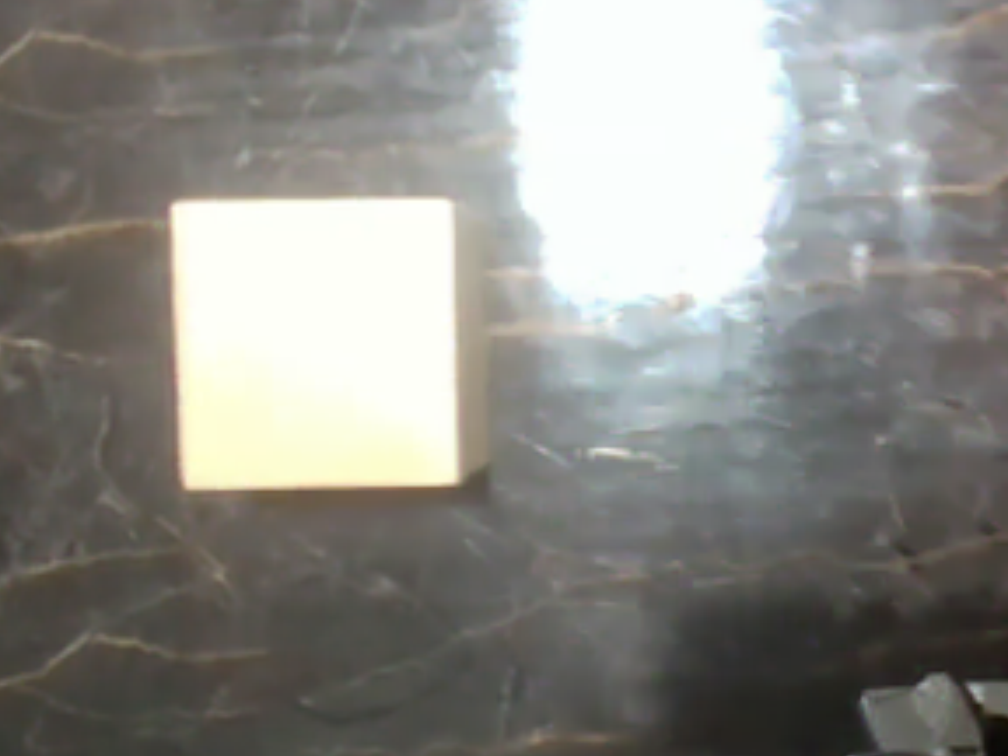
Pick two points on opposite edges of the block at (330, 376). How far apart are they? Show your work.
True size ≈ 6.0 cm
Endpoints: (330, 201), (330, 488)
Size in pixels = 488 − 201 = 287 px
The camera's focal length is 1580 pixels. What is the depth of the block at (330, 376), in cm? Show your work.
Distance = focal length × true size / size in pixels = 1580 × 6.0 / 287 = 33.0 cm
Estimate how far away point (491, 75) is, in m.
0.388
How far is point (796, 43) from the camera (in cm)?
38.7
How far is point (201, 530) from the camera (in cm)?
39.0
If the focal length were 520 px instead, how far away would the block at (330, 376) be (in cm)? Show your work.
Distance = focal length × true size / size in pixels = 520 × 6.0 / 287 = 10.9 cm
